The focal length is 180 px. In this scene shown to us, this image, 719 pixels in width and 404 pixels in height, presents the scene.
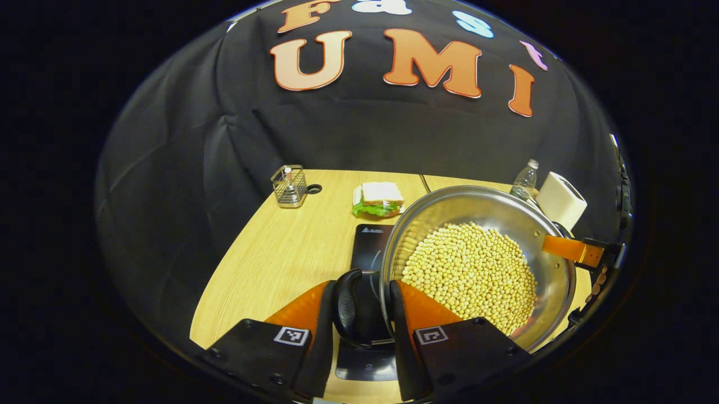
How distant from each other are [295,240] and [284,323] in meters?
0.344

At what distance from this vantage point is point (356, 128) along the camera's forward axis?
0.607 meters

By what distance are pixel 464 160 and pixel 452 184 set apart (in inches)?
5.53

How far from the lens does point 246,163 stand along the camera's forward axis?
64.9 cm

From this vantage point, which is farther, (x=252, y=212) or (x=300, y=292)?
(x=252, y=212)

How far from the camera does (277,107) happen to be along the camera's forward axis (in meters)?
0.556

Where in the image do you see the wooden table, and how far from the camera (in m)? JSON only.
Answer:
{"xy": [269, 253], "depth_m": 0.360}

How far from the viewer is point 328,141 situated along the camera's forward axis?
0.658 metres

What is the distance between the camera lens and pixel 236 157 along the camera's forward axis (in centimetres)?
60.4

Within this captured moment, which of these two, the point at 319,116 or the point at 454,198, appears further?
the point at 319,116

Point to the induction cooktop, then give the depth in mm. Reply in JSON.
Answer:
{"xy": [371, 253], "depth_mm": 318}

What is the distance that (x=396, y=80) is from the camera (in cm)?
45.2

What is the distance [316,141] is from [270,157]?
0.768 feet

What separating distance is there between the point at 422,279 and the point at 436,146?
602 millimetres

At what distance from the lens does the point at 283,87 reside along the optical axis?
495 millimetres

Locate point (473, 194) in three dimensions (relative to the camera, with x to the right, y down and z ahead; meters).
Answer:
(0.173, -0.014, 0.229)

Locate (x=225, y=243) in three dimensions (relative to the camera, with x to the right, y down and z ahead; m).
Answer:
(-0.561, 0.194, 0.590)

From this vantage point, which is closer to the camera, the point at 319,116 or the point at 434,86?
the point at 434,86

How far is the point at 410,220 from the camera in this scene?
0.191 meters
